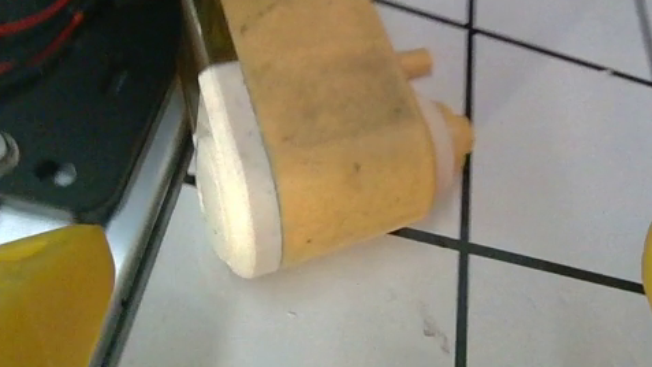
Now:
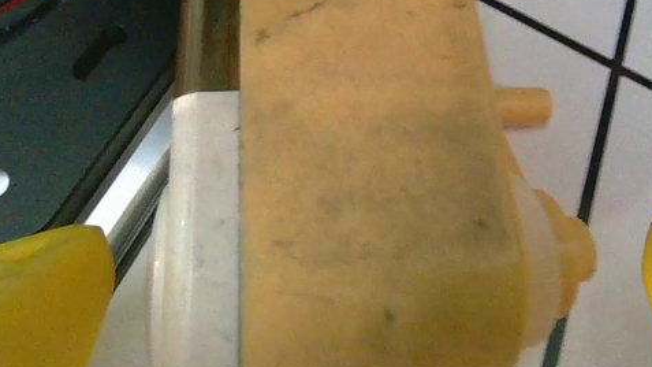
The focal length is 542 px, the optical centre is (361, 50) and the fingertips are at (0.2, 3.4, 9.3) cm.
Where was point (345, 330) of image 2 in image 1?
[334, 179]
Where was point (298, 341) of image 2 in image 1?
[310, 188]
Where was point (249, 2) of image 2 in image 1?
[230, 10]
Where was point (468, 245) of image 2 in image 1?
[392, 123]
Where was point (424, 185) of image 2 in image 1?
[360, 95]
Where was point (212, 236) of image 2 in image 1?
[246, 140]
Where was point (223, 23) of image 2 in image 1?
[216, 27]
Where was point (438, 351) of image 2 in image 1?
[388, 184]
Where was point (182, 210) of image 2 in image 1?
[223, 131]
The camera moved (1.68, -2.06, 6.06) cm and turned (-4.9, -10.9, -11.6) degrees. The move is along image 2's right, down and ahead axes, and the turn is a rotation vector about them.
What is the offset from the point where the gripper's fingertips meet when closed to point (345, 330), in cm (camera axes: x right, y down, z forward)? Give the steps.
In image 1: (334, 179)
Lens distortion: small
With the camera's turn undone = (334, 179) rotated by (4.9, 10.9, 11.6) degrees = (416, 134)
Disparity in y = 134 − 330 = -196 px
Pixels from centre = 134 − 50 = 84 px
Depth = (focal length × move down − pixels from centre × move ahead) ÷ disparity = (542 × (-2.06) − 84 × 6.06) ÷ (-196) = (-1116.52 − 509.04) ÷ (-196) = -1625.56 ÷ (-196) = 8.3 cm
Right of the camera = (x − centre x) × depth ÷ focal length = (345 − 361) × 8.3 ÷ 542 = -0.2 cm
Down from the camera = (y − centre y) × depth ÷ focal length = (330 − 50) × 8.3 ÷ 542 = 4.3 cm
Offset = (right, down, depth) − fingertips = (-0.2, 4.3, 8.3) − (0.2, 3.4, 9.3) = (-0.4, 0.9, -1.0) cm
Would the fingertips close on that exact spot? yes
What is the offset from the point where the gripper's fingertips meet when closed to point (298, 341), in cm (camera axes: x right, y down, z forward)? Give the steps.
In image 1: (310, 188)
Lens distortion: small
With the camera's turn undone = (310, 188) rotated by (4.9, 10.9, 11.6) degrees = (391, 137)
Disparity in y = 137 − 341 = -204 px
Pixels from centre = 137 − 50 = 87 px
Depth = (focal length × move down − pixels from centre × move ahead) ÷ disparity = (542 × (-2.06) − 87 × 6.06) ÷ (-204) = (-1116.52 − 527.22) ÷ (-204) = -1643.74 ÷ (-204) = 8.1 cm
Right of the camera = (x − centre x) × depth ÷ focal length = (298 − 361) × 8.1 ÷ 542 = -0.9 cm
Down from the camera = (y − centre y) × depth ÷ focal length = (341 − 50) × 8.1 ÷ 542 = 4.3 cm
Offset = (right, down, depth) − fingertips = (-0.9, 4.3, 8.1) − (0.2, 3.4, 9.3) = (-1.1, 0.9, -1.2) cm
Would the fingertips close on that exact spot? yes
